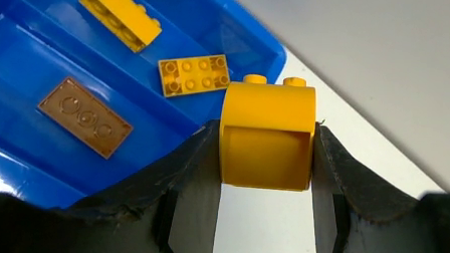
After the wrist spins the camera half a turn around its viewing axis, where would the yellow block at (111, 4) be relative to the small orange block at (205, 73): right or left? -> right
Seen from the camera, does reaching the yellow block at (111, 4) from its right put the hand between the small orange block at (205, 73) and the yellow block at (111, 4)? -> yes
